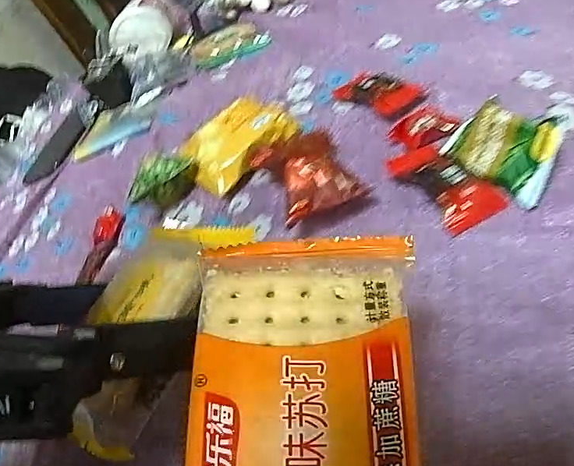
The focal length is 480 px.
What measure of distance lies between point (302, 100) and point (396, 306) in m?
0.277

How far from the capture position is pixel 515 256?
201 millimetres

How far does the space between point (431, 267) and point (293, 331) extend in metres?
0.117

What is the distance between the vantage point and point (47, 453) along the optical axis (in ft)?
0.736

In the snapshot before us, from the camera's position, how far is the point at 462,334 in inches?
7.28

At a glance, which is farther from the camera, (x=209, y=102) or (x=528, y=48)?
(x=209, y=102)

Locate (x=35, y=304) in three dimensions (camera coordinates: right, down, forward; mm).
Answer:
(-112, 26, 192)

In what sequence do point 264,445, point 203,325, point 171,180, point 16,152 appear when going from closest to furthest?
point 264,445 → point 203,325 → point 171,180 → point 16,152

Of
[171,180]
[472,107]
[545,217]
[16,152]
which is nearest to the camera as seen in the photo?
[545,217]

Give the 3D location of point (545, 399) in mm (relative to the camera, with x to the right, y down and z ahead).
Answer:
(97, 57, 152)

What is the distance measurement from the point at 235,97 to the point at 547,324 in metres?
0.325

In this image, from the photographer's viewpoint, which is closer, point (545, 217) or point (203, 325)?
point (203, 325)

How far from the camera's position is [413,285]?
0.211 m

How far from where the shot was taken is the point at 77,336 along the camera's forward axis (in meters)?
0.129

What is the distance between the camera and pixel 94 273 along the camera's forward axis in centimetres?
31.5

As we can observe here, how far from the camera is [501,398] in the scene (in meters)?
0.159

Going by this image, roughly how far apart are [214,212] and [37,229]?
0.222 metres

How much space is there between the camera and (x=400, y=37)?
39.7cm

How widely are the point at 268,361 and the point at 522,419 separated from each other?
4.11 inches

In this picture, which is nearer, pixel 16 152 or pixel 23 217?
pixel 23 217

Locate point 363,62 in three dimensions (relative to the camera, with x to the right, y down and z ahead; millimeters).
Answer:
(61, -145, 379)

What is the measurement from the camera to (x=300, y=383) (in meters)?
0.108
